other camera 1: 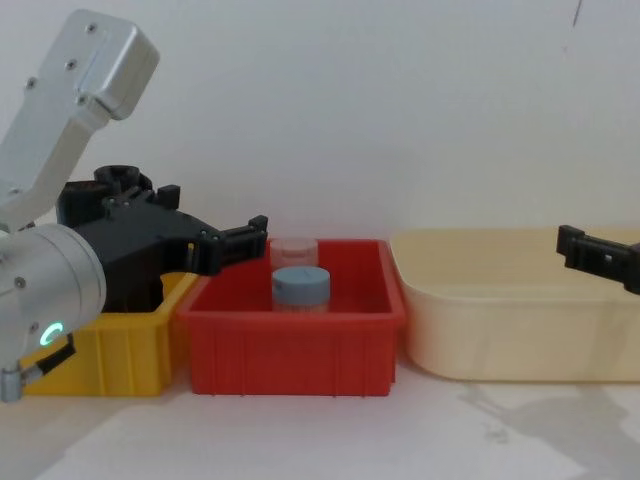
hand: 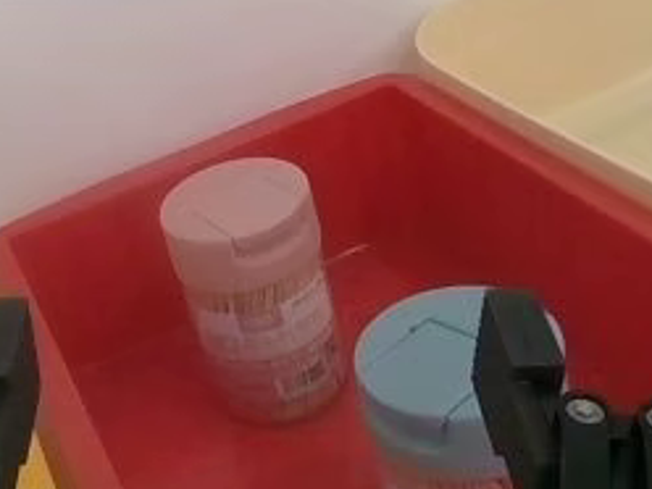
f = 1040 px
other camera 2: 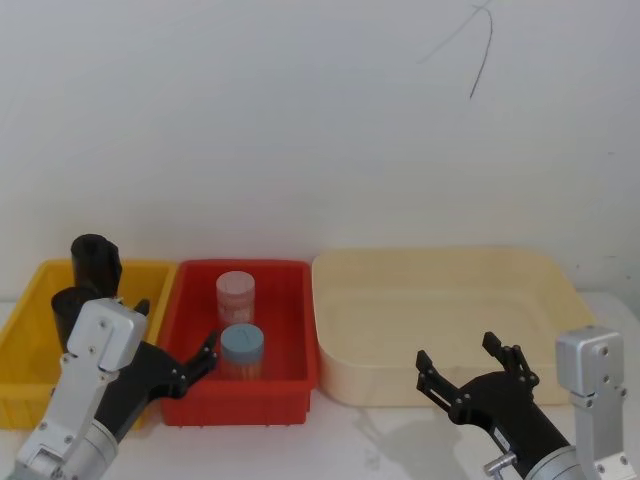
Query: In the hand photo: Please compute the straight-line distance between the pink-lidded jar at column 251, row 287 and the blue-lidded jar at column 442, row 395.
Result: 0.105 m
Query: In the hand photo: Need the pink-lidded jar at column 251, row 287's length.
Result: 0.092 m
